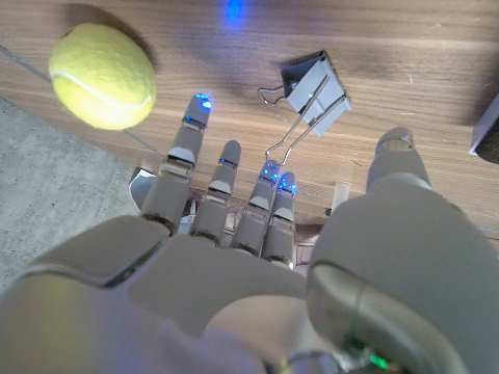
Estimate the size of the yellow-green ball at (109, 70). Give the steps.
Actual size ~ 6.3 cm
Edge pixels: (69, 111), (136, 44)
Apparent size = sqrt((136 - 69)**2 + (111 - 44)**2) = 95 px
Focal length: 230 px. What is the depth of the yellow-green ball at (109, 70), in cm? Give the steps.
Depth = focal length * actual size / apparent size = 230 * 6.3 / 95 = 15.3 cm
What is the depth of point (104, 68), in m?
0.147
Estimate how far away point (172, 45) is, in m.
0.171
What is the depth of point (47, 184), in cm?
50.7
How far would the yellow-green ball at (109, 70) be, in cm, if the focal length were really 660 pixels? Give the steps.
Depth = focal length * actual size / apparent size = 660 * 6.3 / 95 = 43.8 cm
